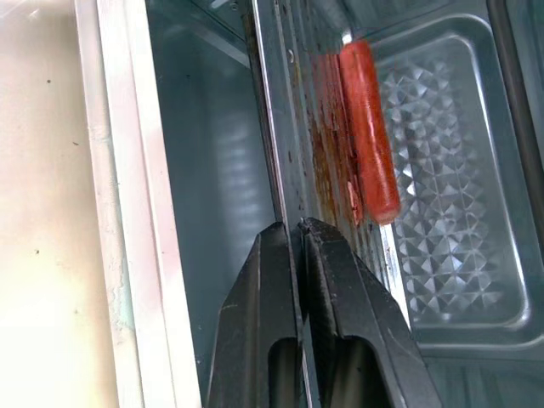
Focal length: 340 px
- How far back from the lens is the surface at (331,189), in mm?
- about 137 mm
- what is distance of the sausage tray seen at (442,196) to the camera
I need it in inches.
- about 9.9 in
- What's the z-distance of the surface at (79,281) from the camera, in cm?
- about 14.8 cm
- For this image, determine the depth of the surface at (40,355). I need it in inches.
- about 5.1 in
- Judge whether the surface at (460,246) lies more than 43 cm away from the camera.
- no
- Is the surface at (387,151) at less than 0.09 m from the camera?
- no
